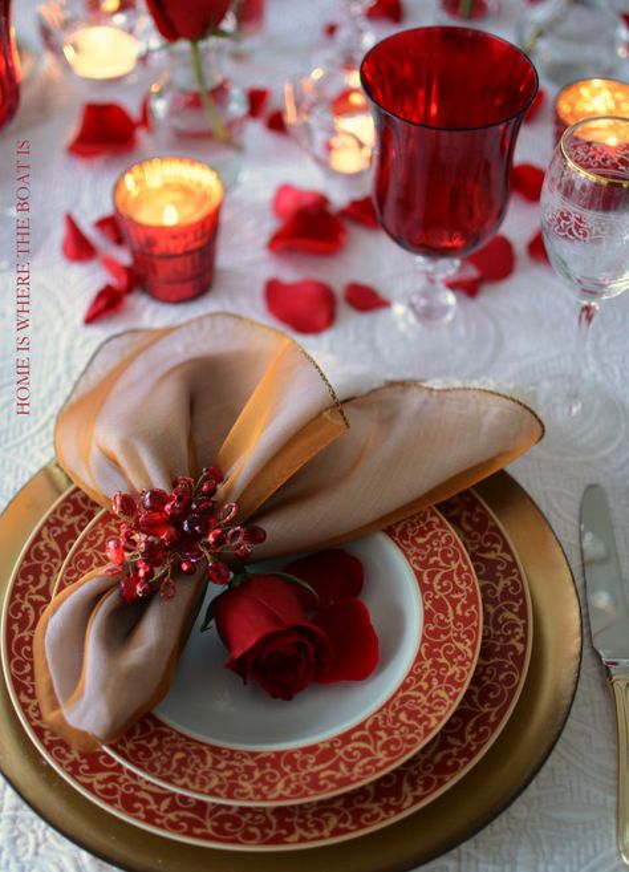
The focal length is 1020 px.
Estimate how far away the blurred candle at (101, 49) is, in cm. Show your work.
Endpoints: (63, 51), (139, 51)
Physical span ≈ 7.9 cm
Span in pixels = 139 - 63 = 76 px
Distance = focal length · physical span / span in pixels = 1020 · 7.9 / 76 = 106.0 cm
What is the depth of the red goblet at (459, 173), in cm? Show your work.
Endpoints: (417, 27), (448, 319)
Physical span ≈ 21.6 cm
Span in pixels = √((448 - 417)² + (319 - 27)²) = 294 px
Distance = focal length · physical span / span in pixels = 1020 · 21.6 / 294 = 74.9 cm
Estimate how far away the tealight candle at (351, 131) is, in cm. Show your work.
Endpoints: (354, 87), (349, 175)
Physical span ≈ 8.4 cm
Span in pixels = √((354 - 349)² + (175 - 87)²) = 88 px
Distance = focal length · physical span / span in pixels = 1020 · 8.4 / 88 = 97.4 cm
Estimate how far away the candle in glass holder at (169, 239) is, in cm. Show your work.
Endpoints: (168, 157), (168, 303)
Physical span ≈ 12.2 cm
Span in pixels = 303 - 157 = 146 px
Distance = focal length · physical span / span in pixels = 1020 · 12.2 / 146 = 85.2 cm
